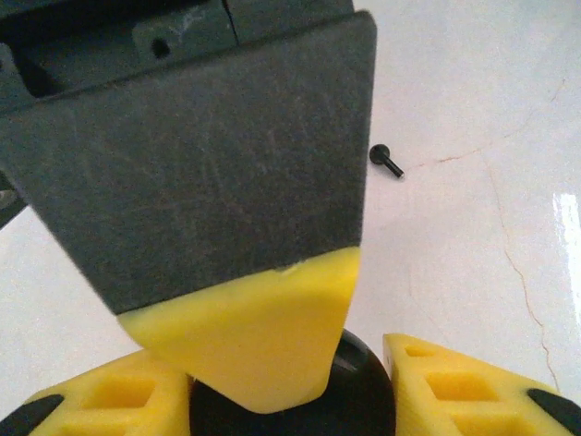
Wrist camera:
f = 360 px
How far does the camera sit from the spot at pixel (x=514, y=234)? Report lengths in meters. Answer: ~0.235 meters.
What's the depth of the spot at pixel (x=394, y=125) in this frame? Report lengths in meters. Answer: ~0.294 meters.
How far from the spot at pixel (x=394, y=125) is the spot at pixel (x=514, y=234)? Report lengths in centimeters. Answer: ~12.1 centimeters.
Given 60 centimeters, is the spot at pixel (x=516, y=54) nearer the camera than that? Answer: Yes.
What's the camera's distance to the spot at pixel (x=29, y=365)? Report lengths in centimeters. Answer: ~30.8 centimeters.
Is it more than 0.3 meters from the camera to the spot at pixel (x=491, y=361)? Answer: No.
